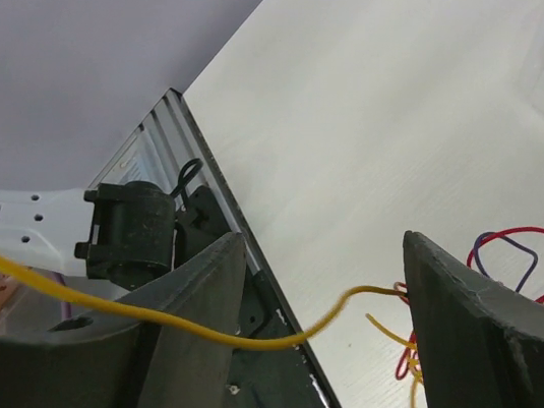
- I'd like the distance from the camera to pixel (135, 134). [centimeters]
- Around 69.8 cm.
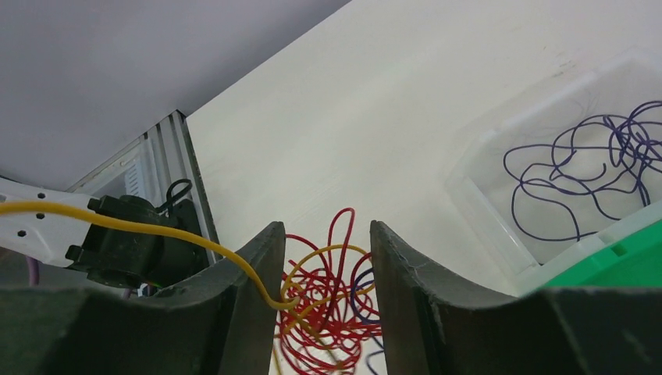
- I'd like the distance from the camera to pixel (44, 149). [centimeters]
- Around 57.2 cm.
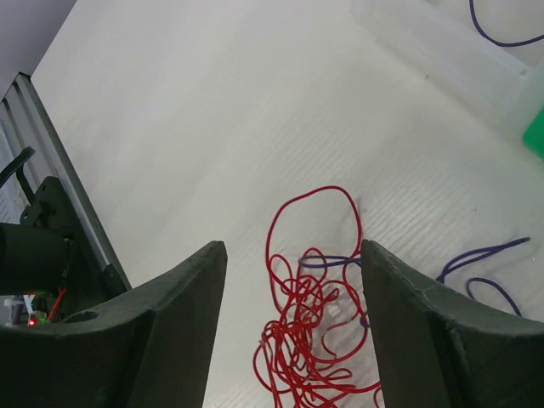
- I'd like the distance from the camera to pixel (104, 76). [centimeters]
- Around 40.5 cm.
